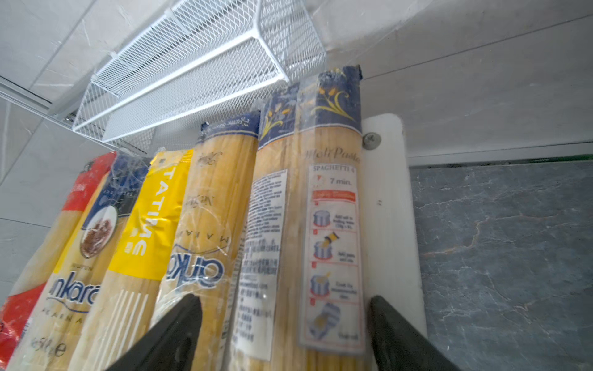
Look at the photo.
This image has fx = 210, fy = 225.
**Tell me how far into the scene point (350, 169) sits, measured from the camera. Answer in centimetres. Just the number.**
11.3

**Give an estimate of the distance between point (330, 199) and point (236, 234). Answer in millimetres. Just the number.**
74

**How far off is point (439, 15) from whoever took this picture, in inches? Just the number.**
9.3

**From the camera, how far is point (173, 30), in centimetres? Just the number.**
27.8

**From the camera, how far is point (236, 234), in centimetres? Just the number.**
14.6

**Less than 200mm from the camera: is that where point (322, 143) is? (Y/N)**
Y

